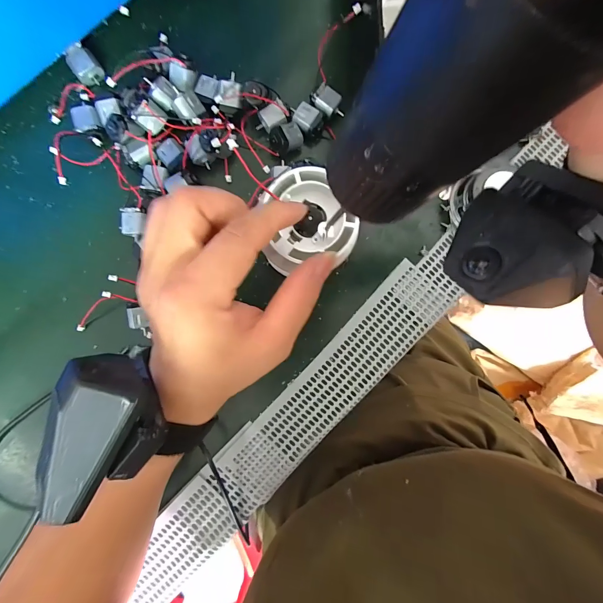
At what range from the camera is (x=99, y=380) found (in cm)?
13.1

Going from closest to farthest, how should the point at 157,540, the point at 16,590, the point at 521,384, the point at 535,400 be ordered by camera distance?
1. the point at 16,590
2. the point at 157,540
3. the point at 535,400
4. the point at 521,384

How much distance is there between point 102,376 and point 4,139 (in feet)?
0.795

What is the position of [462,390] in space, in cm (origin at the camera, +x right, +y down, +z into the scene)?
(17.3, 9.5, 34.0)

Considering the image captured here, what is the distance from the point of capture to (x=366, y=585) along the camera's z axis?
159 mm

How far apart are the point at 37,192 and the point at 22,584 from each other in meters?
0.257

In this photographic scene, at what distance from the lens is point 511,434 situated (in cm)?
32.1

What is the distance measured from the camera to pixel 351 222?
0.176 meters

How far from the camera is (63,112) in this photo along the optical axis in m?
0.246

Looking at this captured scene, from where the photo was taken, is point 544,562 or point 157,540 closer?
point 544,562

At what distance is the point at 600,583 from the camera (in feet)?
0.420

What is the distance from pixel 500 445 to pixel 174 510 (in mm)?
299

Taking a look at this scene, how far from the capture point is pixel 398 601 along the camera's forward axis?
150 mm

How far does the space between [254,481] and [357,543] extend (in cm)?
11.0

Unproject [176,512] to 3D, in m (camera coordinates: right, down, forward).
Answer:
(-0.100, 0.169, 0.260)

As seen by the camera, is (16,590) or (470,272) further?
(16,590)

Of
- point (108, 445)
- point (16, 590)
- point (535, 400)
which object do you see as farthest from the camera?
point (535, 400)

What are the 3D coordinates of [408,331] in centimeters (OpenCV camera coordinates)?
(8.8, 2.5, 26.1)

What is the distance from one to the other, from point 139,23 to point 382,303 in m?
0.291

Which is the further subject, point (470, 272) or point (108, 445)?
point (108, 445)

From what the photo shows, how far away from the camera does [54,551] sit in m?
0.179

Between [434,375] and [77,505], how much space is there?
32.3 centimetres

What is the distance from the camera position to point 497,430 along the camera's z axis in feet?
1.033
